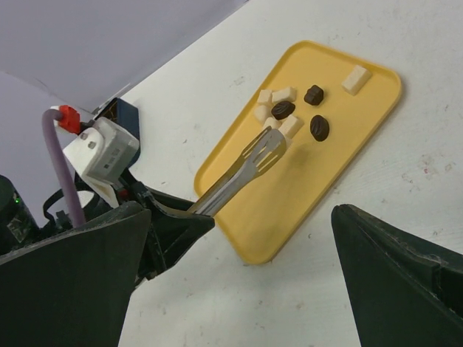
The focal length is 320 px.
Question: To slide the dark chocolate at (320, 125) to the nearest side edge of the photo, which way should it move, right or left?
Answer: right

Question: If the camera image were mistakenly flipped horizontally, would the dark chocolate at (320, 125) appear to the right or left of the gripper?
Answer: left

